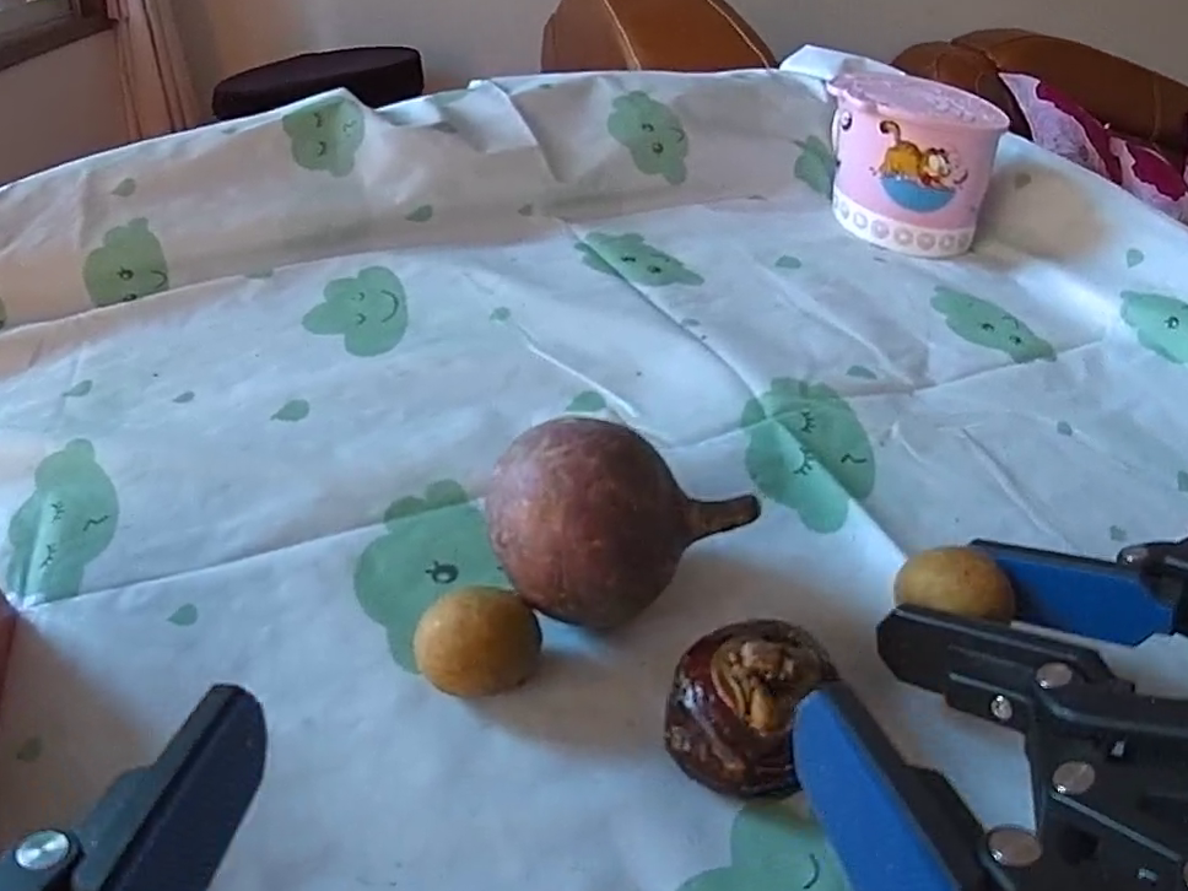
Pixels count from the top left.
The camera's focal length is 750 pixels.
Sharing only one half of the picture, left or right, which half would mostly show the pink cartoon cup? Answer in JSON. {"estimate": "right"}
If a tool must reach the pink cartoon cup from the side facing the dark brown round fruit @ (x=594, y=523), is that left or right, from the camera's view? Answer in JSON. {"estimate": "left"}
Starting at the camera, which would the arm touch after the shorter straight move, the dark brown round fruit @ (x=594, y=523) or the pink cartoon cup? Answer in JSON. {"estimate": "the dark brown round fruit"}
